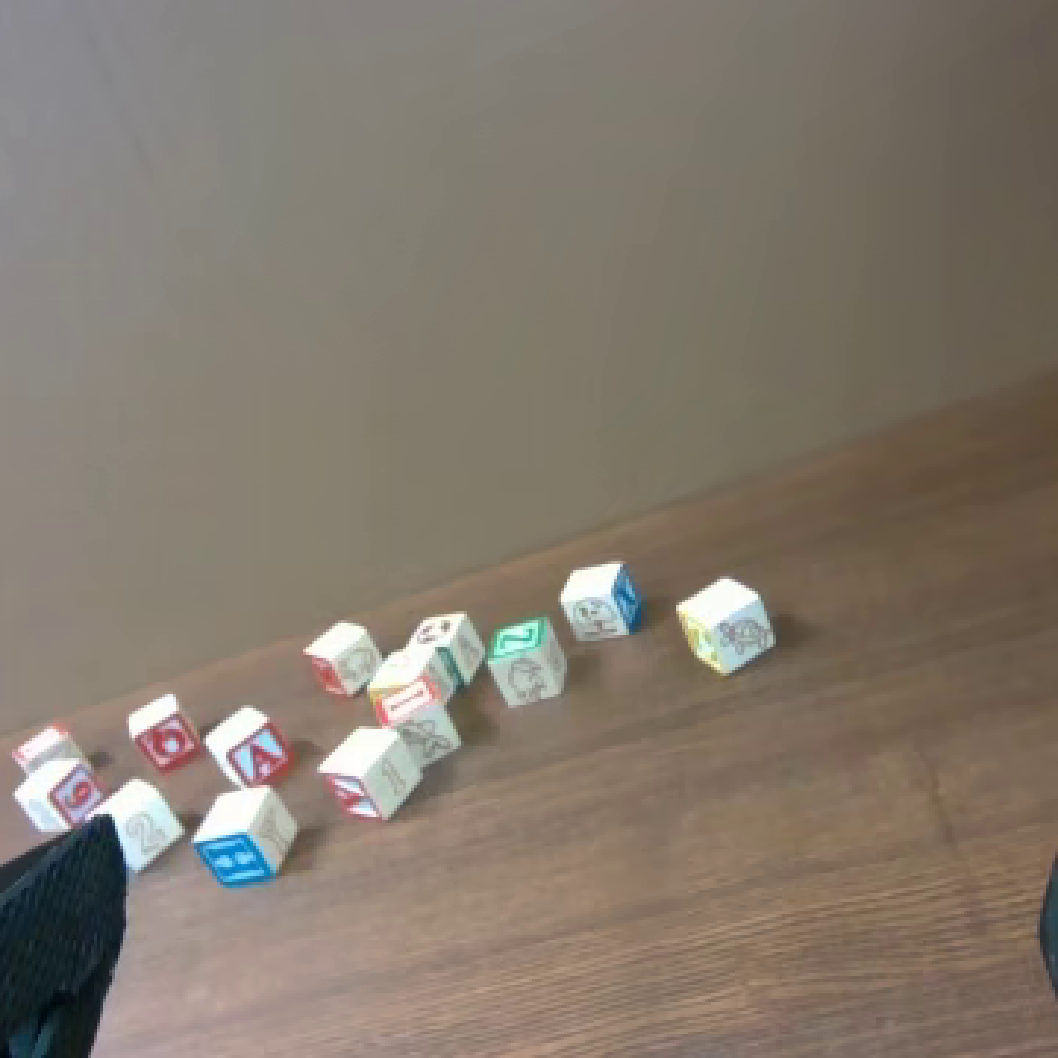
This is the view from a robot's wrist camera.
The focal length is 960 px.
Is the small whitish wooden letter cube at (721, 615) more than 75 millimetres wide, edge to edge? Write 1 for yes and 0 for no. 0
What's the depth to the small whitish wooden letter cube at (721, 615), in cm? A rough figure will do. 44 centimetres.
